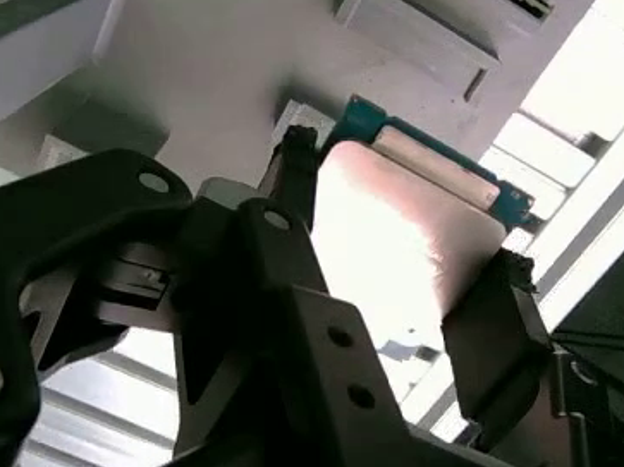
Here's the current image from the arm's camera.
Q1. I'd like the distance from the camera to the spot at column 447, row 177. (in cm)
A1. Its depth is about 14.0 cm.

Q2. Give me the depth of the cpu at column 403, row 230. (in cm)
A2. The cpu at column 403, row 230 sits about 14.6 cm away.

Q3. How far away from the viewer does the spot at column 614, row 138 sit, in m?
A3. The spot at column 614, row 138 sits about 0.262 m away.

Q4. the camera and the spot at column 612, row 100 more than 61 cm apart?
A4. no

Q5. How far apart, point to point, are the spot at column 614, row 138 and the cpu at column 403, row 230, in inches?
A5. I get 6.1 in.

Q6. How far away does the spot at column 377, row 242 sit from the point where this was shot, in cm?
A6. It's roughly 14.8 cm from the lens.

